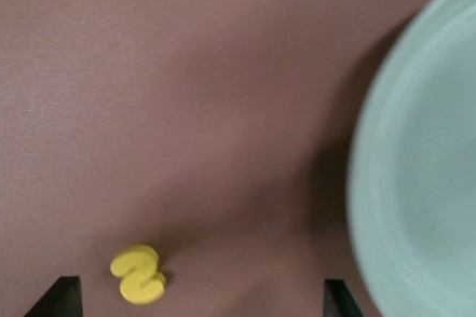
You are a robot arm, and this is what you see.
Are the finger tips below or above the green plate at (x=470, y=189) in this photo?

Below

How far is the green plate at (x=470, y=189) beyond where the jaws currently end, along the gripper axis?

2.6 cm

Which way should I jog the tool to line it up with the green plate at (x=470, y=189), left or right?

Right

